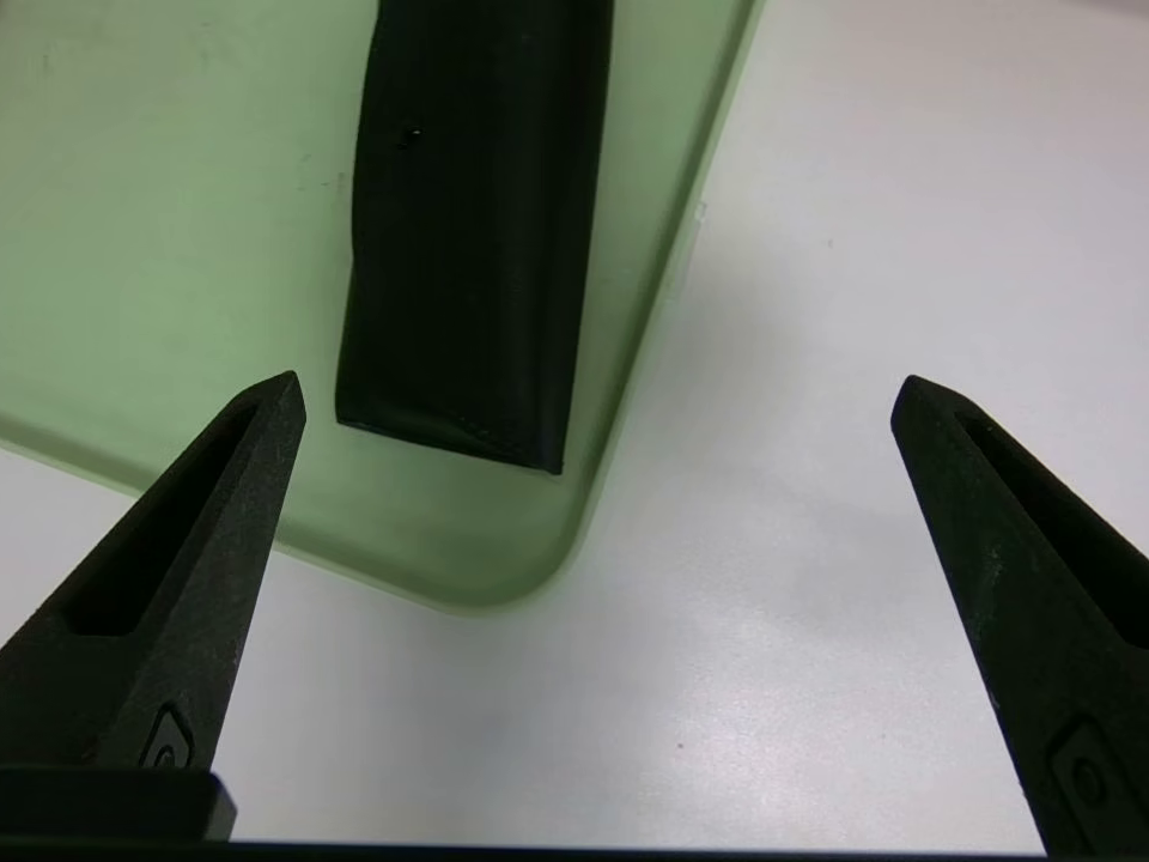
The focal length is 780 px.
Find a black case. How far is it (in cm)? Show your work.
Location: (487, 67)
Endpoints: (353, 212), (589, 237)
Apparent size = sqrt((589 - 353)**2 + (237 - 212)**2) = 237 px
True size ~ 6.6 cm
Depth = focal length * true size / apparent size = 780 * 6.6 / 237 = 21.7 cm
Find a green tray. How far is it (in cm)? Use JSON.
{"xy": [56, 205], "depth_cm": 25.7}
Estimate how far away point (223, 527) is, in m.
0.088
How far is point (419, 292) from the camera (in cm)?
20.8
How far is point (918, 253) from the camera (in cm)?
22.8
